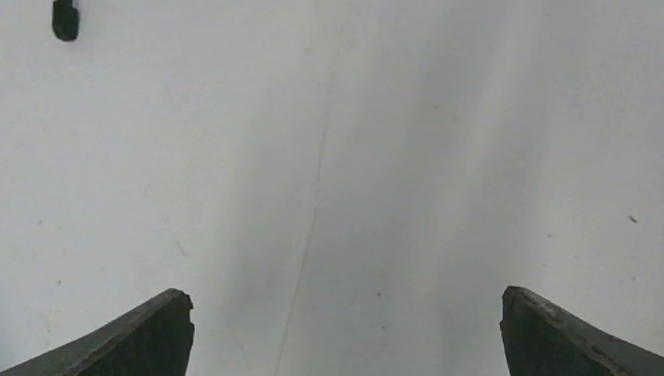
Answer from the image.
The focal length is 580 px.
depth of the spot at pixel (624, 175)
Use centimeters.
About 26.5 centimeters from the camera.
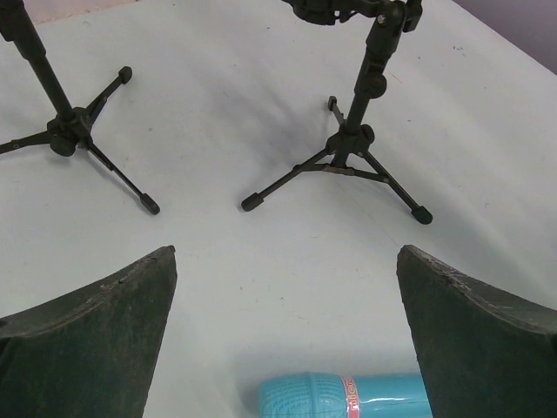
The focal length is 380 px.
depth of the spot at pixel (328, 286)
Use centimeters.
About 35.2 centimeters from the camera.
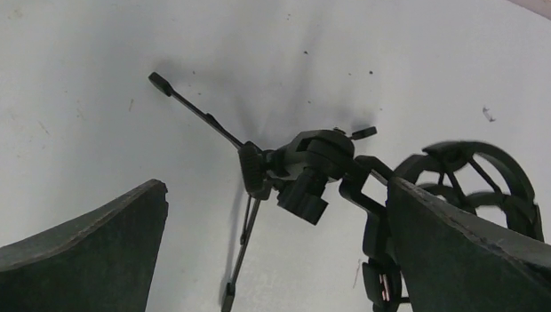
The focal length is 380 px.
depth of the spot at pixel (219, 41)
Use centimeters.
About 33.0 centimeters from the camera.
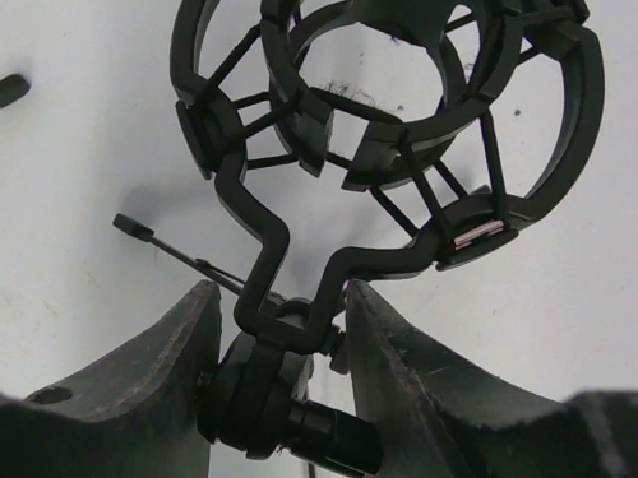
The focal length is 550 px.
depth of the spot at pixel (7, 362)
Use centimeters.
About 29.3 centimeters from the camera.
